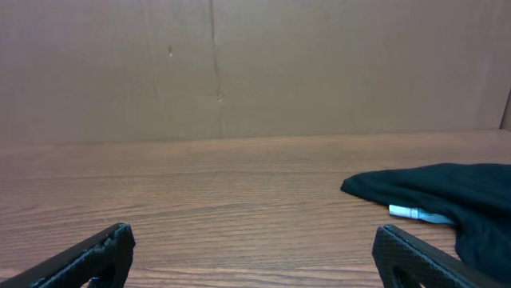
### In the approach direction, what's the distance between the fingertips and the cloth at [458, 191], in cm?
Roughly 21.3 centimetres ahead of the tips.

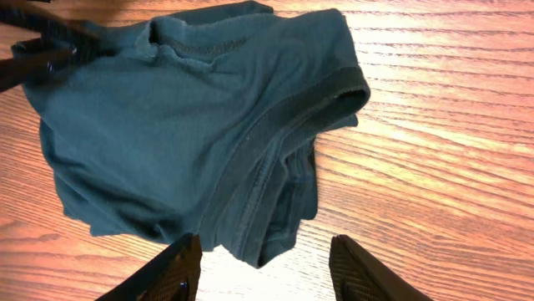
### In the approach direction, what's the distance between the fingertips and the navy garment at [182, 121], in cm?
Roughly 10.5 centimetres ahead of the tips.

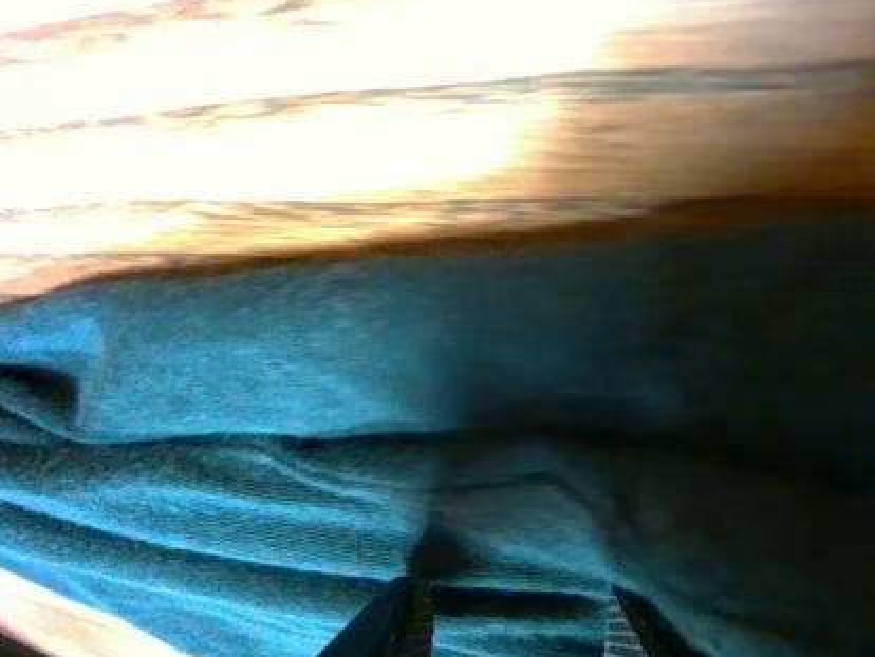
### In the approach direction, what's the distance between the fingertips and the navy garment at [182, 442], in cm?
Roughly 2.5 centimetres ahead of the tips.

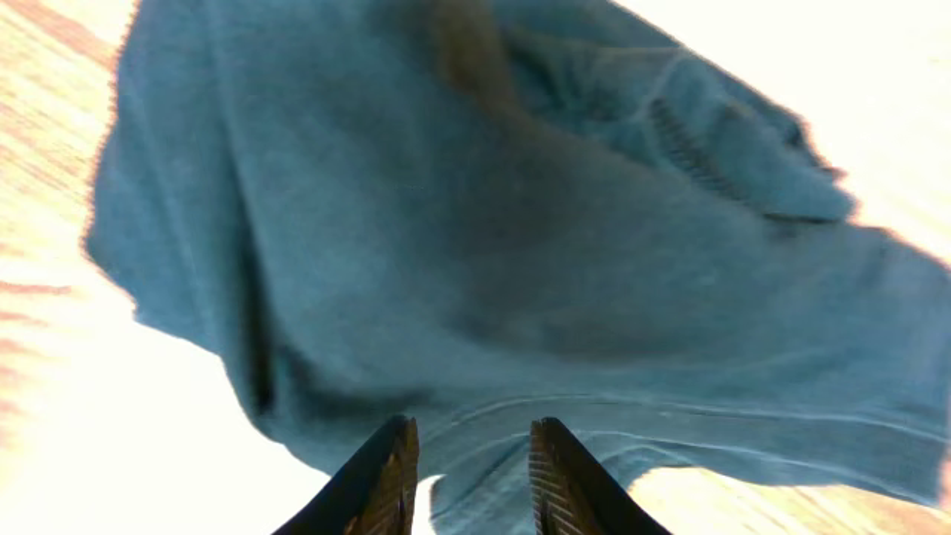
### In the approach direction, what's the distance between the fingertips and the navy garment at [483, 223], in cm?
Roughly 8.4 centimetres ahead of the tips.

